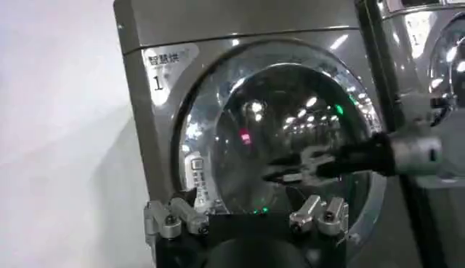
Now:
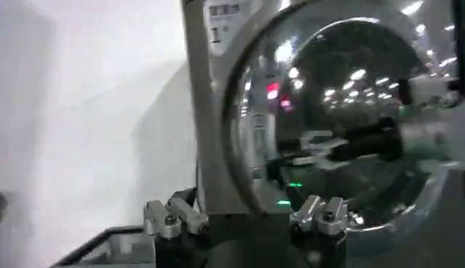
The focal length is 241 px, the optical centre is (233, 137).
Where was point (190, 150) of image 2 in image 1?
hidden
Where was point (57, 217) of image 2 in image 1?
out of view
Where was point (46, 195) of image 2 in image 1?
out of view
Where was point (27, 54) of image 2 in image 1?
out of view
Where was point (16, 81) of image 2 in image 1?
out of view
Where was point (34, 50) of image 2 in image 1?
out of view
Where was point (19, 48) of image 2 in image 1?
out of view
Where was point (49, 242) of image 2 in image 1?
out of view
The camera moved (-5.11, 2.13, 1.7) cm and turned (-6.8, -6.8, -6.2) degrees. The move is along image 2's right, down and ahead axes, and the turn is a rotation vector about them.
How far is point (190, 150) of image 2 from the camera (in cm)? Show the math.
In image 1: hidden, so can't triangulate
Depth: about 120.4 cm
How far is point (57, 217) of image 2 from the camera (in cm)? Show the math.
In image 1: out of view, so can't triangulate
Depth: about 110.6 cm
